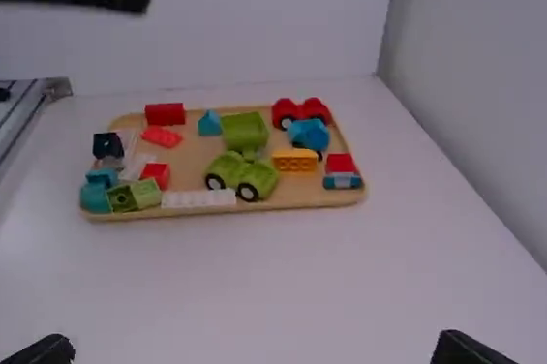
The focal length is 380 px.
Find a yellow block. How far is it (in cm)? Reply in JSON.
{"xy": [296, 159], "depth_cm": 52.6}
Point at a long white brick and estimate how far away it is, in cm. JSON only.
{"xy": [199, 197], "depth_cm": 49.0}
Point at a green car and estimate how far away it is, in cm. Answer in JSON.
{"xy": [243, 177], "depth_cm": 49.2}
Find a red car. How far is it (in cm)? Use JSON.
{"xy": [301, 112], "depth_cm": 62.8}
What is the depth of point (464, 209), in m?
0.48
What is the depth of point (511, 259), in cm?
42.3
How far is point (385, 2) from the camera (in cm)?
70.5
